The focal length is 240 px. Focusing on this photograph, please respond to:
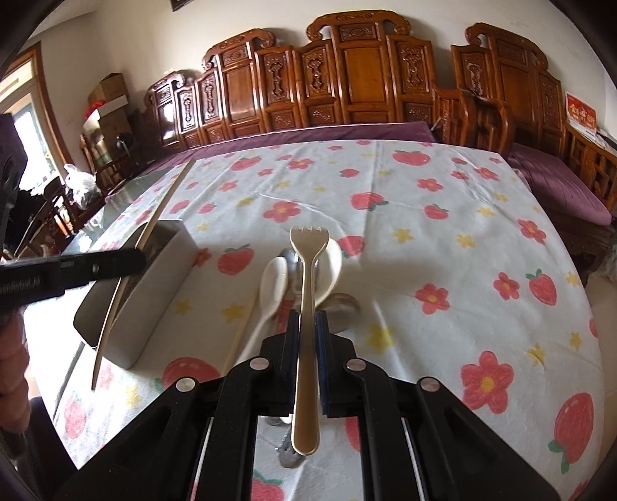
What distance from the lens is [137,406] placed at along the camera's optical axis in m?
0.166

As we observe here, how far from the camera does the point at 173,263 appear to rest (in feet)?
0.871

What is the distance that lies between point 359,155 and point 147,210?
526 millimetres

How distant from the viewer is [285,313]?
225 mm

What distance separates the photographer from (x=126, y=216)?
1.716ft

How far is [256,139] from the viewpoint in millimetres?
1101

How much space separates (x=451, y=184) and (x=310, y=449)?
0.405 metres

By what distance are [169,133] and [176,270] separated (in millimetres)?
1739

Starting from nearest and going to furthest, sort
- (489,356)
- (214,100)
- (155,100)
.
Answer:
(489,356) → (214,100) → (155,100)

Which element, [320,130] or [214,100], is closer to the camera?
[320,130]

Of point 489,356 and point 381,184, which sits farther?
point 381,184

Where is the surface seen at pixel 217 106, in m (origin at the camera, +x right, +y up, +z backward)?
(-0.562, 0.966, -1.185)

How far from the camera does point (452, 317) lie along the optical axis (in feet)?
0.603

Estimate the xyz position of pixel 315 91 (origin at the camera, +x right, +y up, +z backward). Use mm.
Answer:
(44, 859, -989)

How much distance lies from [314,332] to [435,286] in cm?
15.9

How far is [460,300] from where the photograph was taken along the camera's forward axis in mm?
193

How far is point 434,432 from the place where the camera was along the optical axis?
45 mm
